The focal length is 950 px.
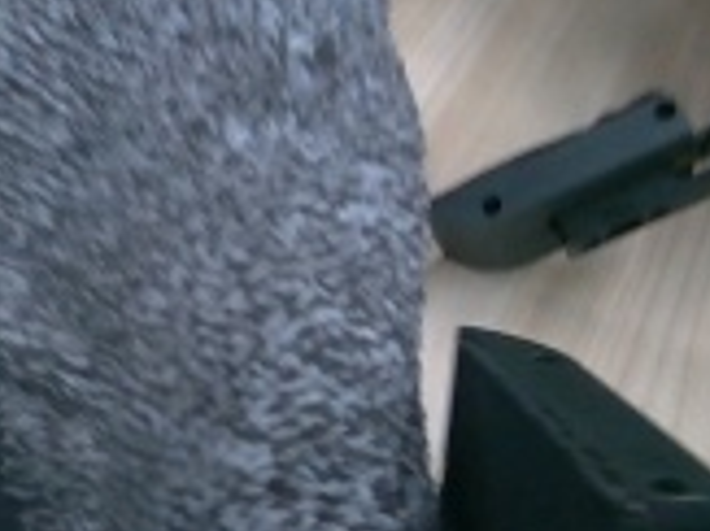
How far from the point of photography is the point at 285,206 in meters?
0.106

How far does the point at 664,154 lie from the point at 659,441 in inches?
3.35

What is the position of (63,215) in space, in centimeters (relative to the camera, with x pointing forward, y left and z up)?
(11.4, 3.6, 0.6)

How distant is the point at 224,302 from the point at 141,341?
0.41 inches

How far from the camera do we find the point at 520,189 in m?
0.157

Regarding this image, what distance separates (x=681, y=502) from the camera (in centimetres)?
7.1

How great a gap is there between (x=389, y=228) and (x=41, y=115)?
48mm

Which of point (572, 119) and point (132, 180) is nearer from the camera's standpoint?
point (132, 180)

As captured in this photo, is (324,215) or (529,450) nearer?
(529,450)

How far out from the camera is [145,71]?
0.118 metres

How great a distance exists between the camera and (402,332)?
9.2 cm

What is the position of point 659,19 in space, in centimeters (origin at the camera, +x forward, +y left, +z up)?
(24.1, -6.7, 5.5)

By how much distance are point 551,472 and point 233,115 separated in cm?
5.7

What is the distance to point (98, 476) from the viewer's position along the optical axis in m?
0.091

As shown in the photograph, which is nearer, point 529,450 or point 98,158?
point 529,450

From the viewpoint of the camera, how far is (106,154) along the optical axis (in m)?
0.115

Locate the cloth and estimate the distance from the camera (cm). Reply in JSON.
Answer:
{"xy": [172, 232], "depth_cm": 10.6}

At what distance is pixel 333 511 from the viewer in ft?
0.281
